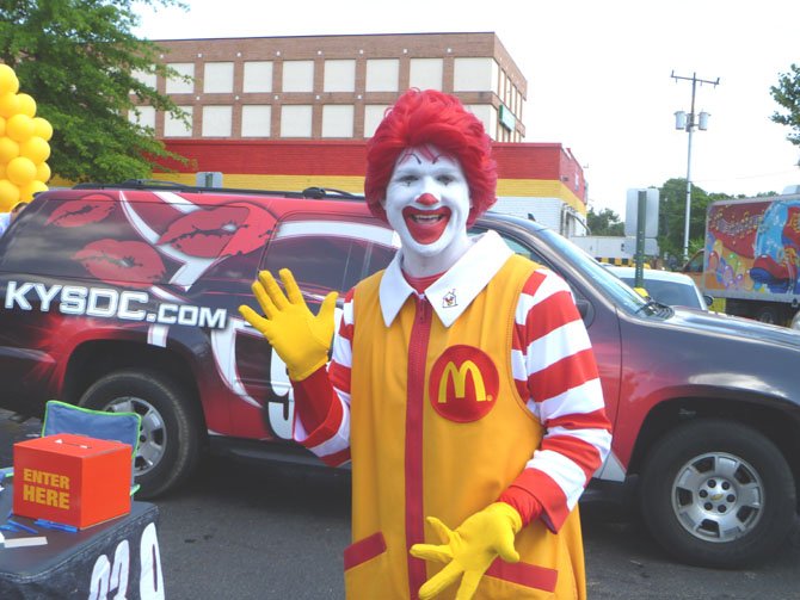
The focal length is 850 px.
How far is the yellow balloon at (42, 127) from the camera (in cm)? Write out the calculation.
Edge pixels: (43, 118), (43, 139)
True span ≈ 22.7 cm
Span in pixels = 139 - 118 = 21 px
Depth = focal length · true span / span in pixels = 850 · 22.7 / 21 = 918.8 cm
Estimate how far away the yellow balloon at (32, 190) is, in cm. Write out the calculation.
Edge pixels: (20, 200), (45, 183)
True span ≈ 31.9 cm
Span in pixels = √((45 - 20)² + (200 - 183)²) = 30 px
Depth = focal length · true span / span in pixels = 850 · 31.9 / 30 = 903.8 cm
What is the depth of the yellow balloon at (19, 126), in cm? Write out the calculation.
Edge pixels: (19, 114), (19, 142)
True span ≈ 28.9 cm
Span in pixels = 142 - 114 = 28 px
Depth = focal length · true span / span in pixels = 850 · 28.9 / 28 = 877.3 cm
